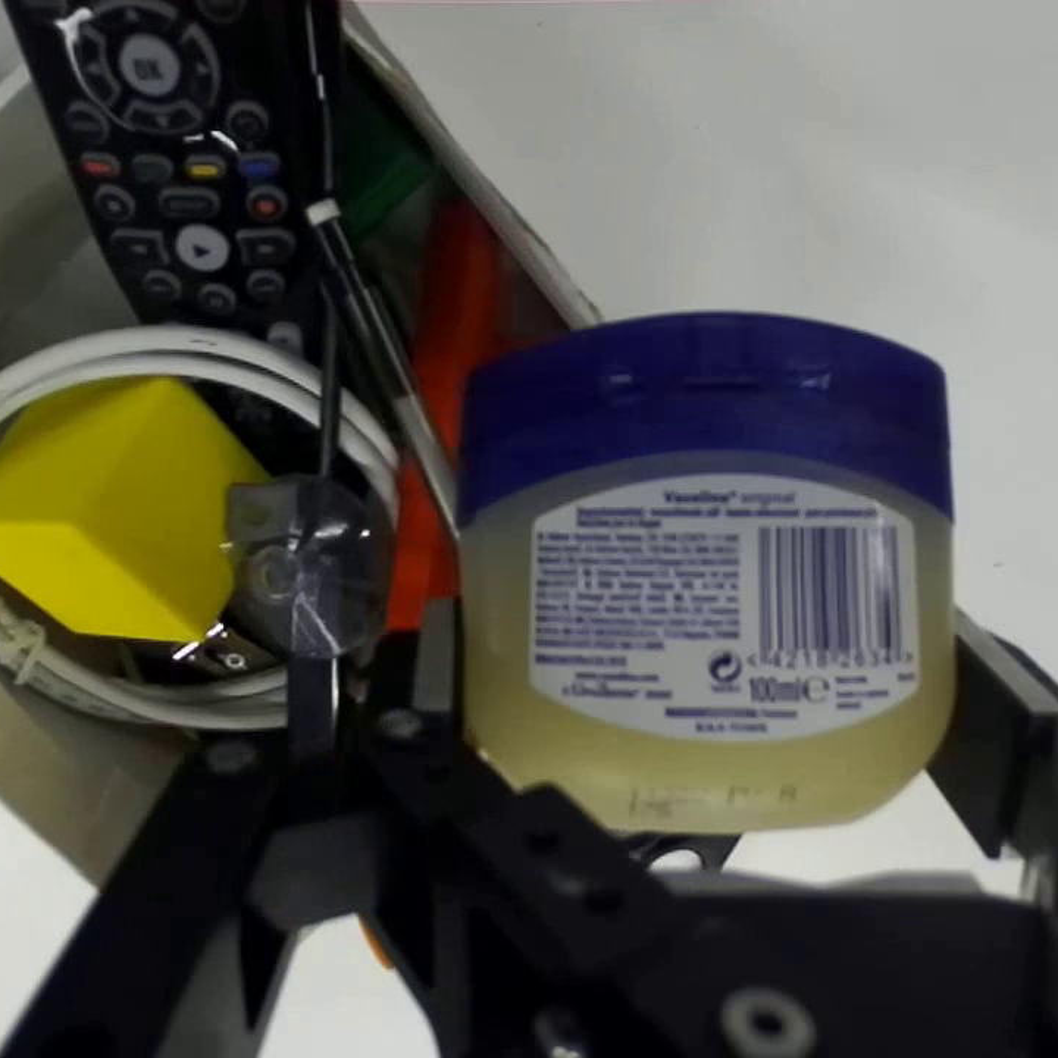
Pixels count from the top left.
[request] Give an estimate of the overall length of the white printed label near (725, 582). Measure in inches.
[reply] 2
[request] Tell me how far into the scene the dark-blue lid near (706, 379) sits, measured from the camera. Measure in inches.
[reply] 5
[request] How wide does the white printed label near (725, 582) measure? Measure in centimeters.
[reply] 3
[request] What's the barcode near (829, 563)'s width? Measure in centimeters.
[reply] 2
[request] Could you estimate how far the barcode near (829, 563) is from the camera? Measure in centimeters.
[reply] 13
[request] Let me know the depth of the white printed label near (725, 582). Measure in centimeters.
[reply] 13
